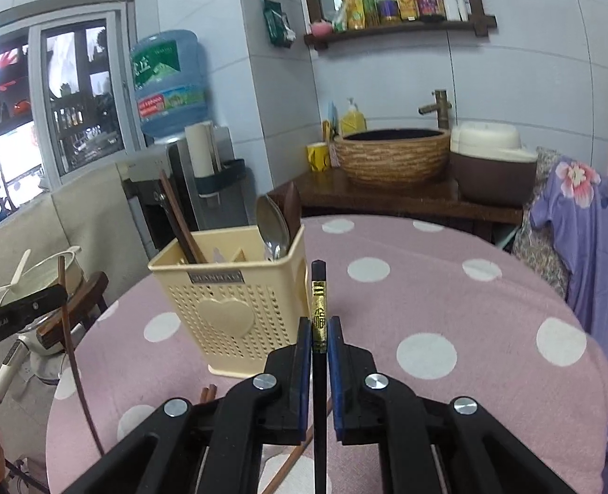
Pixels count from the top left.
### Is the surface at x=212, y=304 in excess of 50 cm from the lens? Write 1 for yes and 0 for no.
0

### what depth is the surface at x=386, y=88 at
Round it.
Approximately 100 cm.

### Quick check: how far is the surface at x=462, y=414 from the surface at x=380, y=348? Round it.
Approximately 27 cm.

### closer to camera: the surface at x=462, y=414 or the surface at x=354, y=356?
The surface at x=462, y=414.

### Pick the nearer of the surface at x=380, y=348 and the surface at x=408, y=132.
The surface at x=380, y=348.

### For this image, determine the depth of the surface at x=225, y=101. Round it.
Approximately 94 cm.

